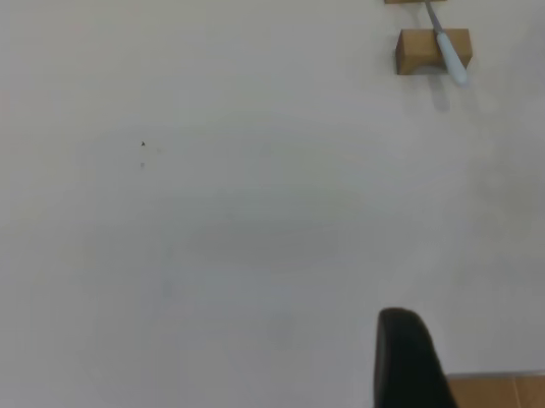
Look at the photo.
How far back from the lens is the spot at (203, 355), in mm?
about 470 millimetres
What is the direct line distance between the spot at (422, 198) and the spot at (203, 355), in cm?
about 22.2 centimetres
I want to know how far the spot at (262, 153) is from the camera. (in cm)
about 54.6 centimetres
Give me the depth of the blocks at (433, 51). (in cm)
about 55.2 centimetres
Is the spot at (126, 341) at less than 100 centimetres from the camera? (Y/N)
Y
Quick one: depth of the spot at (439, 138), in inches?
about 21.7 inches
